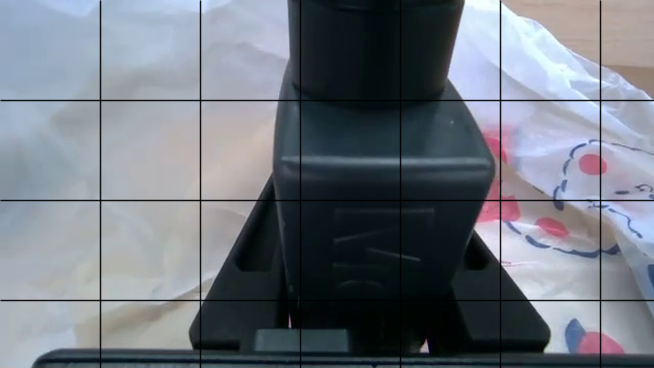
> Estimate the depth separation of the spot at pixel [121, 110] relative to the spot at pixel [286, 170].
approx. 7.2 cm
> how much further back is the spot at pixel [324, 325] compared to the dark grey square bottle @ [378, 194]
approx. 2.4 cm
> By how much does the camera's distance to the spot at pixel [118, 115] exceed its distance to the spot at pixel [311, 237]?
approx. 6.3 cm
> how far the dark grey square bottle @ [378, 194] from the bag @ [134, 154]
approx. 11.8 cm
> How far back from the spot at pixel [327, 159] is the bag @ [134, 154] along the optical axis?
approx. 8.2 cm
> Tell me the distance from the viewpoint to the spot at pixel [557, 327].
approx. 13.7 cm
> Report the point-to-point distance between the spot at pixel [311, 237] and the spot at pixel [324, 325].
approx. 3.0 cm
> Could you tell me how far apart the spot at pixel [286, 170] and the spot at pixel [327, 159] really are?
approx. 0.7 cm
